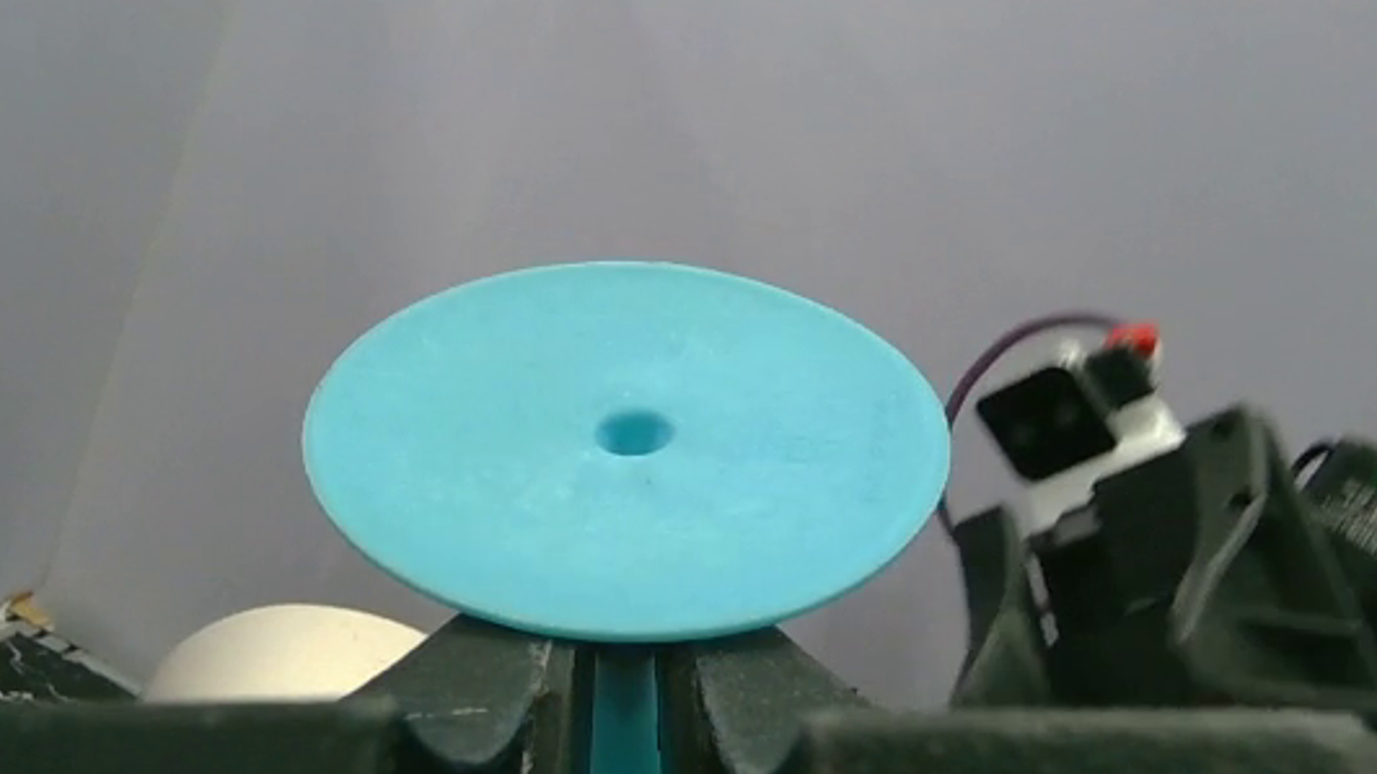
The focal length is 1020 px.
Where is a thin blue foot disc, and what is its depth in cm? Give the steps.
Location: (581, 451)
Edges: (306, 451), (946, 451)
Span in the image = 946 − 306 = 640 px
Physical span ≈ 7.0 cm
Distance from the camera = focal length × physical span / span in the image = 1020 × 7.0 / 640 = 11.2 cm
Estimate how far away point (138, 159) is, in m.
0.765
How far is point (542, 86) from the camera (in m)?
0.720
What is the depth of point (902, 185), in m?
0.679
